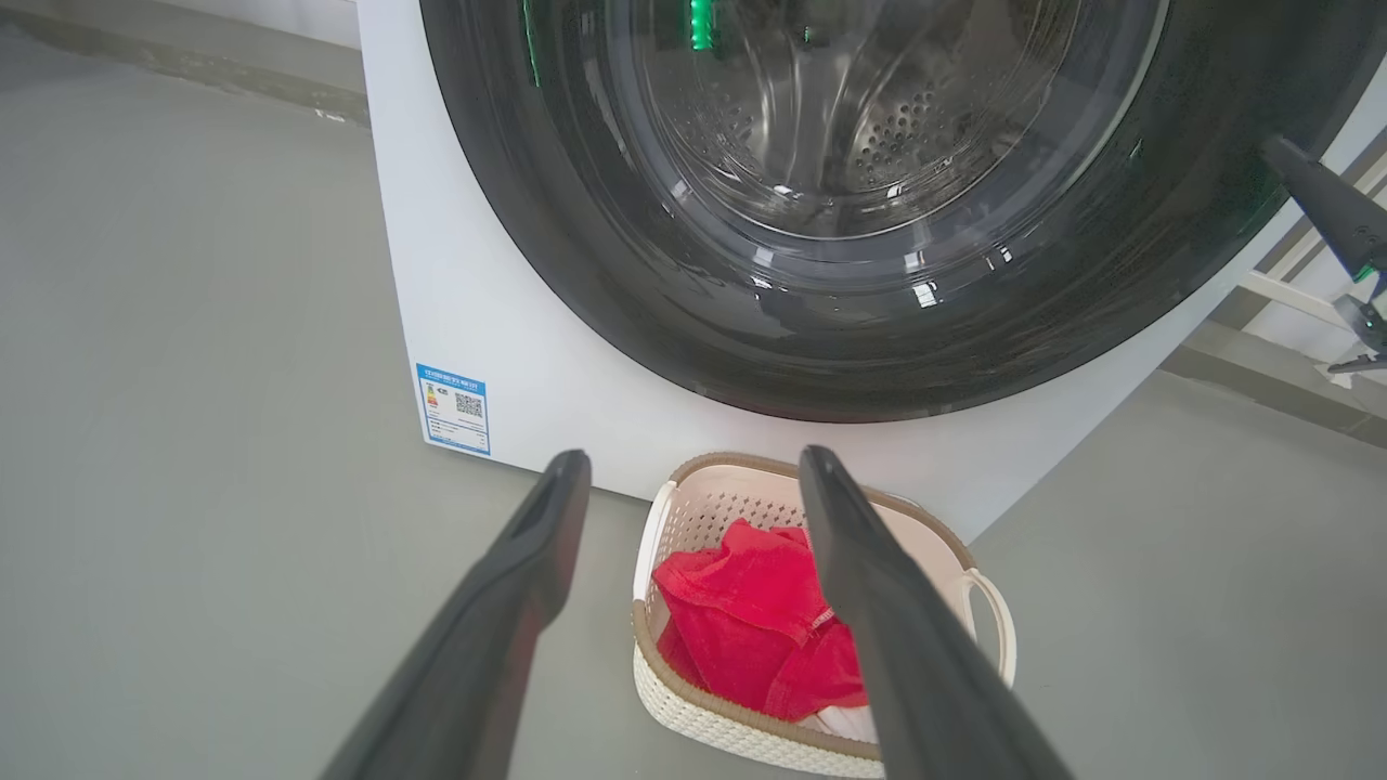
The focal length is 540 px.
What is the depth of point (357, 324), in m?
0.66
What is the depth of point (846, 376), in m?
0.37
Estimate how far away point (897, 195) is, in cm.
35.8
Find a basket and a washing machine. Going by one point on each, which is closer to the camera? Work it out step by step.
Basket: at (729, 485), depth ≈ 49.3 cm
Washing machine: at (859, 225), depth ≈ 36.9 cm
Depths: 36.9 < 49.3
Closer: washing machine
